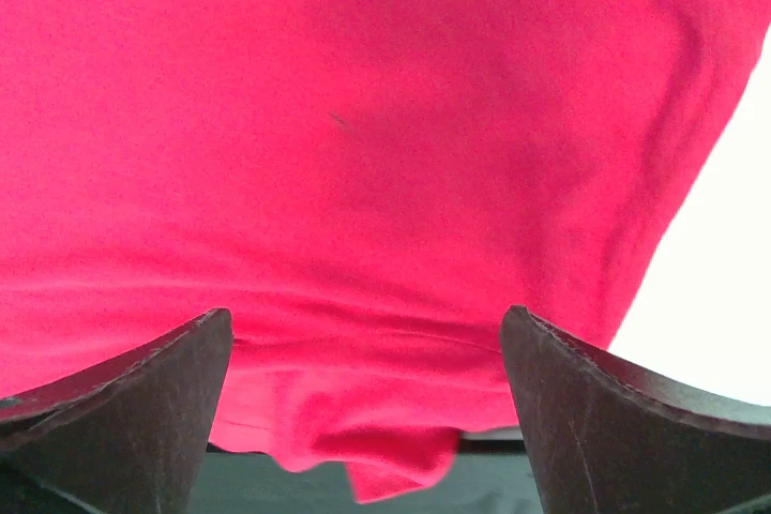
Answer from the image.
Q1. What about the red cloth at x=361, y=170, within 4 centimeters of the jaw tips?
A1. No

